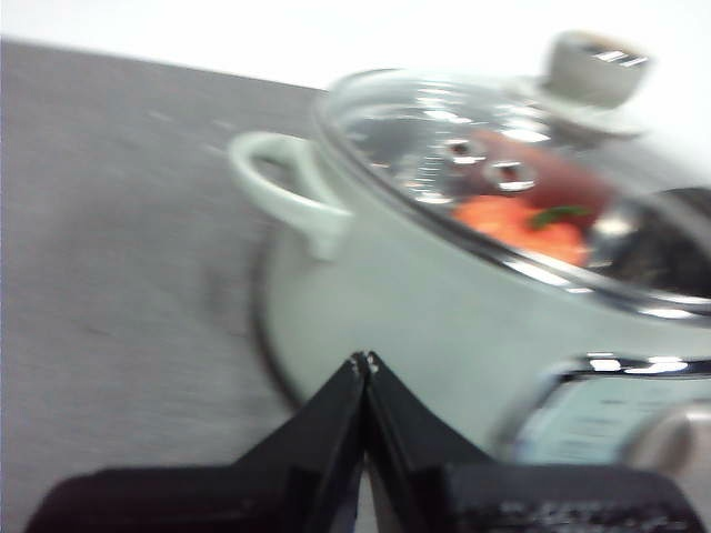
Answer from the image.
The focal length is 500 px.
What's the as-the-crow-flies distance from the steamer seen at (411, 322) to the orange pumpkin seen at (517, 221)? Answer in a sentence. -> I'd say 12 cm.
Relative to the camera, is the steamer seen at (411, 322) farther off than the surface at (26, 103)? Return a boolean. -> False
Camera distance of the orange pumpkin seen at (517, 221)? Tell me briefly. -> Maybe 28 cm.
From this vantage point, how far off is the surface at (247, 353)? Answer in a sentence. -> That's 28 cm.
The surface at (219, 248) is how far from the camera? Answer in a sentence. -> It's roughly 35 cm from the lens.
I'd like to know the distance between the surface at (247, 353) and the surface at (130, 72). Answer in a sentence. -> I'd say 47 cm.
